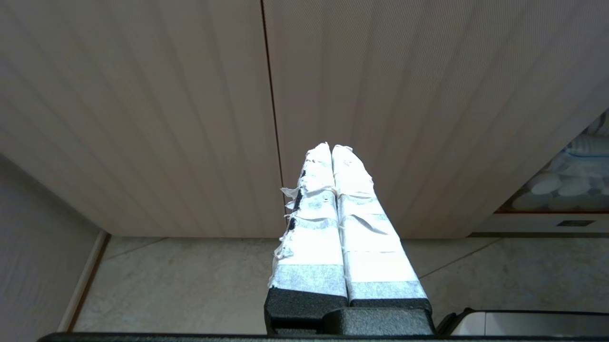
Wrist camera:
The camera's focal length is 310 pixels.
### camera to point column 330, row 84 distance pls
A. 34.7 cm B. 16.3 cm C. 50.6 cm D. 23.8 cm
A

### Which of point column 392, row 213 and point column 145, row 129 is at the front, depth-wise?
A. point column 145, row 129 B. point column 392, row 213
A

### Given point column 221, row 125 and point column 521, row 239, return the one closer to the camera.
A. point column 521, row 239 B. point column 221, row 125
B

### which is deeper point column 585, row 286 or point column 144, row 46
A. point column 585, row 286 B. point column 144, row 46
A

### What's the distance between point column 521, row 239 and point column 221, row 125?
A. 37.7 cm B. 80.0 cm C. 17.7 cm
B

